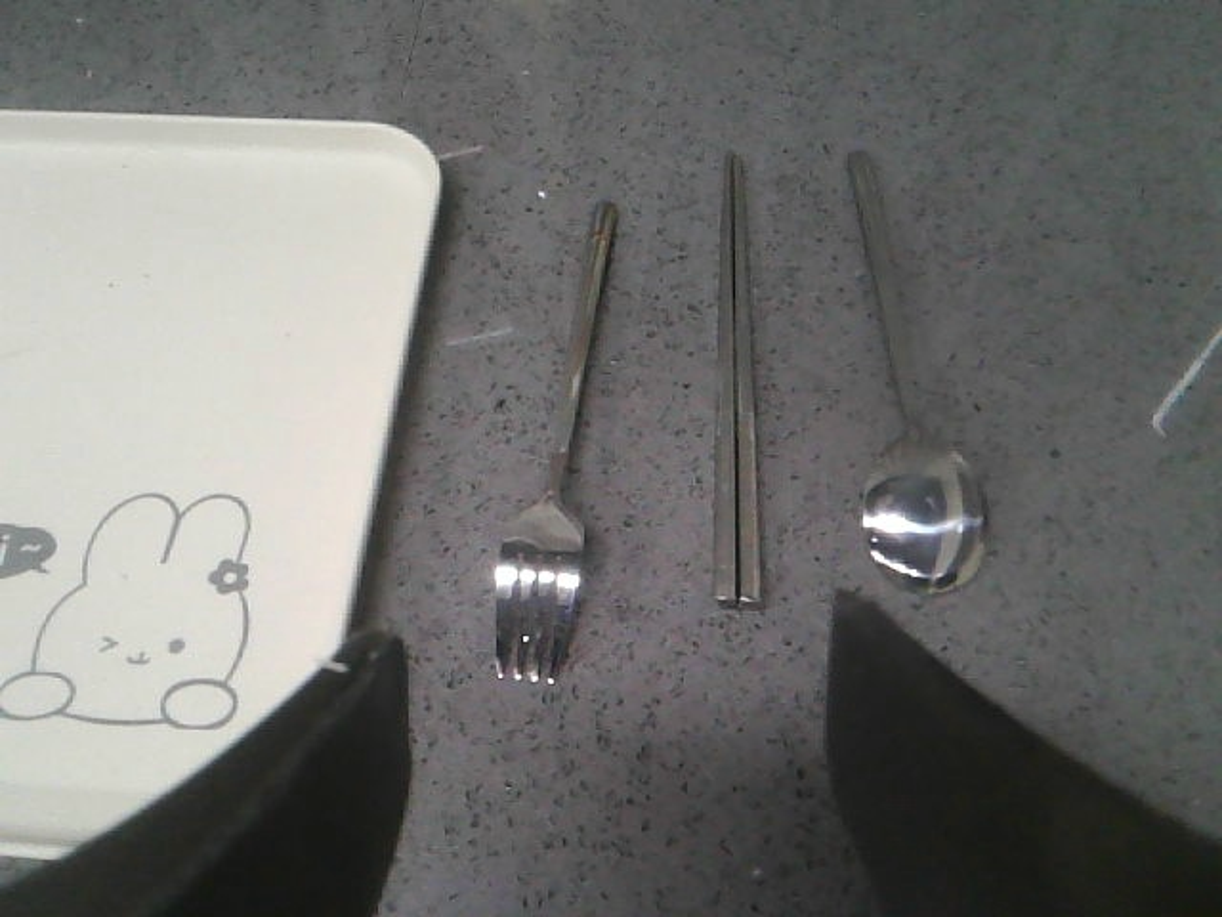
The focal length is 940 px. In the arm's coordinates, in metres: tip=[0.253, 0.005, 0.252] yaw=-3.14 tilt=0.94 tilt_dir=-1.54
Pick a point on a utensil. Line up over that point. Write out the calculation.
Utensil: at (736, 478)
Going straight down, the gripper lands at: (654, 881)
Gap right in the image ≈ 0.031 m
Gap up in the image ≈ 0.114 m
Image right, in the arm's axes = (cos(yaw), sin(yaw)) = (cos(-3.14), sin(-3.14)) = (-1.000, -0.002)
Image up, in the arm's axes = (-sin(yaw), cos(yaw)) = (0.002, -1.000)
Move = gap right × image right + gap up × image up = 0.031 × (-1.000, -0.002) + 0.114 × (0.002, -1.000) = (-0.031, -0.114) m
New position = tip + move = (0.253, 0.005) + (-0.031, -0.114) = (0.222, -0.109) m
Length of the move = √((-0.031)² + (-0.114)²) = 0.118 m
Already lined up (within 0.02 m)? 0.118 ≥ 0.02, so no
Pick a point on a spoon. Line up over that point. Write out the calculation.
Spoon: at (923, 497)
Going straight down, the gripper lands at: (654, 881)
Gap right in the image ≈ 0.087 m
Gap up in the image ≈ 0.106 m
Image right, in the arm's axes = (cos(yaw), sin(yaw)) = (cos(-3.14), sin(-3.14)) = (-1.000, -0.002)
Image up, in the arm's axes = (-sin(yaw), cos(yaw)) = (0.002, -1.000)
Move = gap right × image right + gap up × image up = 0.087 × (-1.000, -0.002) + 0.106 × (0.002, -1.000) = (-0.087, -0.106) m
New position = tip + move = (0.253, 0.005) + (-0.087, -0.106) = (0.166, -0.101) m
Length of the move = √((-0.087)² + (-0.106)²) = 0.137 m
Already lined up (within 0.02 m)? 0.137 ≥ 0.02, so no
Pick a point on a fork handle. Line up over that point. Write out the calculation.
Fork handle: at (604, 214)
Going straight down, the gripper lands at: (654, 881)
Gap right in the image ≈ -0.010 m
Gap up in the image ≈ 0.229 m
Image right, in the arm's axes = (cos(yaw), sin(yaw)) = (cos(-3.14), sin(-3.14)) = (-1.000, -0.002)
Image up, in the arm's axes = (-sin(yaw), cos(yaw)) = (0.002, -1.000)
Move = gap right × image right + gap up × image up = -0.010 × (-1.000, -0.002) + 0.229 × (0.002, -1.000) = (0.010, -0.229) m
New position = tip + move = (0.253, 0.005) + (0.010, -0.229) = (0.263, -0.224) m
Length of the move = √(0.010² + (-0.229)²) = 0.229 m
Already lined up (within 0.02 m)? 0.229 ≥ 0.02, so no
